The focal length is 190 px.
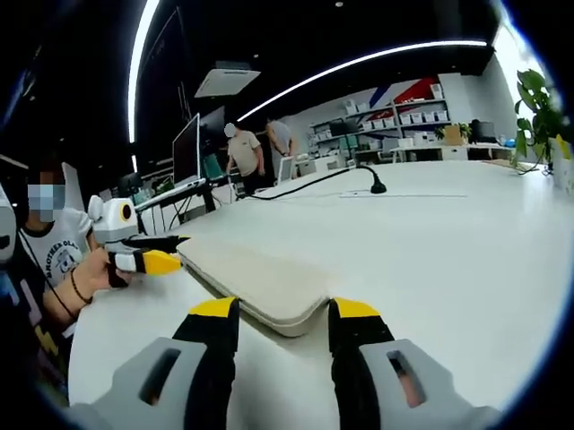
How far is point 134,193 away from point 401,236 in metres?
4.231

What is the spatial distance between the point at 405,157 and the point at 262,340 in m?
3.968

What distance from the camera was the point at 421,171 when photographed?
0.493 meters

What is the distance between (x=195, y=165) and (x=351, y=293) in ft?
2.025

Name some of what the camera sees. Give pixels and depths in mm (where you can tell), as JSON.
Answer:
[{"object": "person", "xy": [54, 255]}, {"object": "monitor", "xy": [190, 148], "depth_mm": 608}, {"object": "case", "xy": [256, 279], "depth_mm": 141}]

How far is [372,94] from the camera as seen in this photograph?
3.803 meters

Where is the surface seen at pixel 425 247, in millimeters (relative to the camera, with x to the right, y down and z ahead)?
(147, 34, 154)

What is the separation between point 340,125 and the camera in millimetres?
3378

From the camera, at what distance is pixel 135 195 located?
2.983m

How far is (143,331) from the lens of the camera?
12.1 centimetres

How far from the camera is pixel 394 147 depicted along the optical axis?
12.582 ft

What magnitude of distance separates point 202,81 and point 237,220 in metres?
3.061

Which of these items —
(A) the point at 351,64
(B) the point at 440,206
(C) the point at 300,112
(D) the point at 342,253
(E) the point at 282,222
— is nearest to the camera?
(D) the point at 342,253

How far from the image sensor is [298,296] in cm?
11.2

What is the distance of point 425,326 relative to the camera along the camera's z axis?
7.8 cm

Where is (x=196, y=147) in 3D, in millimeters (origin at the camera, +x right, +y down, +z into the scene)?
(-297, -229, 569)

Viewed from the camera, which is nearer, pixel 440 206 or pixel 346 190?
pixel 440 206

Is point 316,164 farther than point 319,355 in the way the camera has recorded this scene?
Yes
